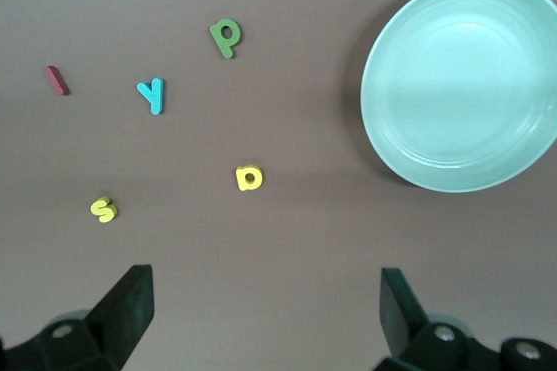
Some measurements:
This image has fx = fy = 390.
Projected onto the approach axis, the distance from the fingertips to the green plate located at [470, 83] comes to 21 cm.
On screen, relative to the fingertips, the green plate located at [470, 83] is higher.
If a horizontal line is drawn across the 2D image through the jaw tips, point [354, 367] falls below it.
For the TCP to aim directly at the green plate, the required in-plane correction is 18 cm to the right and 9 cm up.
